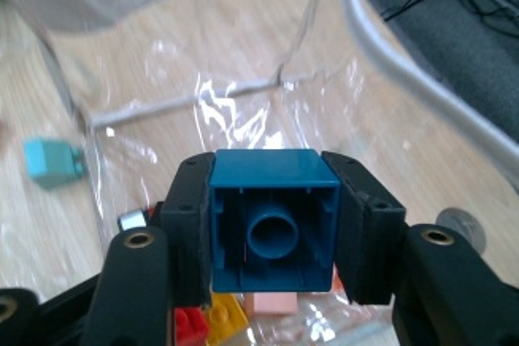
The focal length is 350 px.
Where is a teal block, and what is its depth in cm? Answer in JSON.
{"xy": [53, 157], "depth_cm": 26.6}
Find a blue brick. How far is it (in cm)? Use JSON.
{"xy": [249, 243], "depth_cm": 8.3}
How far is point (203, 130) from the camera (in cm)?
32.5
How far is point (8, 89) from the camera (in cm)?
31.6
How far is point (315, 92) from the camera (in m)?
0.363
